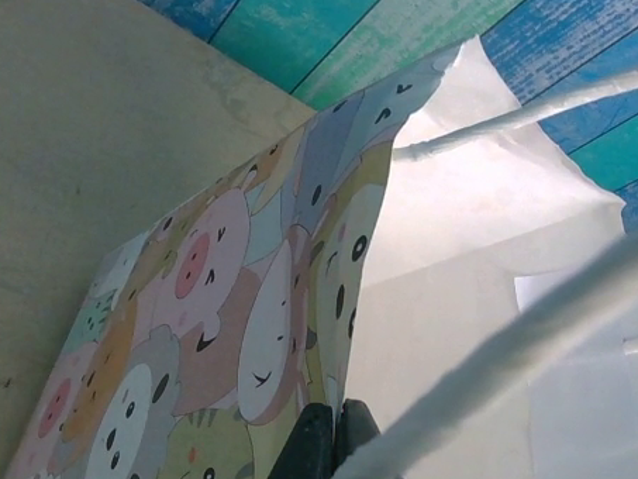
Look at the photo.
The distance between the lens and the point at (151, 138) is 424 mm.
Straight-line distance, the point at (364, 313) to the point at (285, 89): 356 mm.
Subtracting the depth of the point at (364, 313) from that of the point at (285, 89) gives 297 mm.
